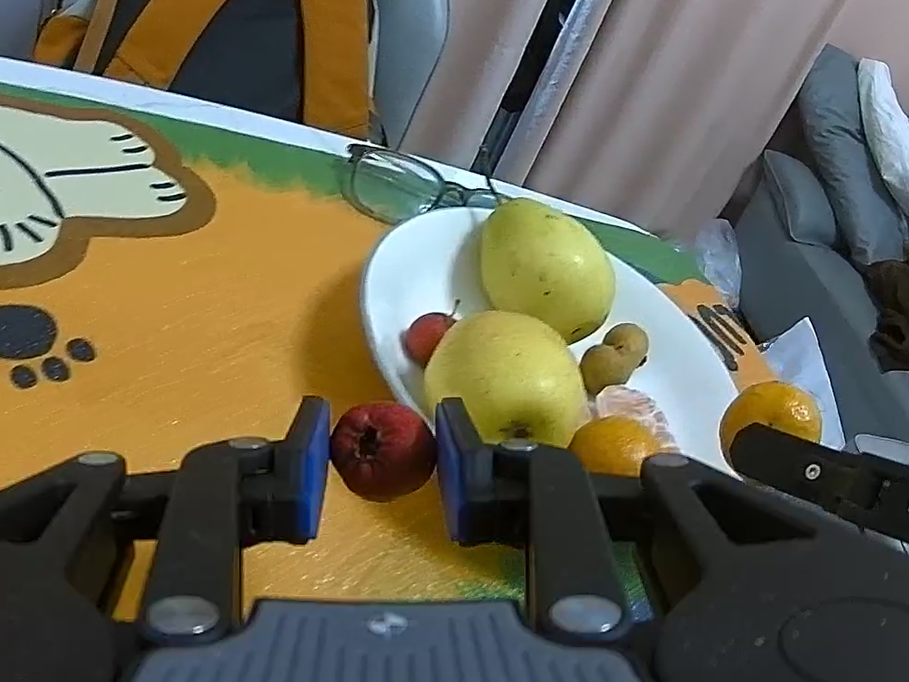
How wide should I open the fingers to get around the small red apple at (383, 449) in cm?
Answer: 2.0 centimeters
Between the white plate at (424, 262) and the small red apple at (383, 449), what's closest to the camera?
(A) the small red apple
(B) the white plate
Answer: A
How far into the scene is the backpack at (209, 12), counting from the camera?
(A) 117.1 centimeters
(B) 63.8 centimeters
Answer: B
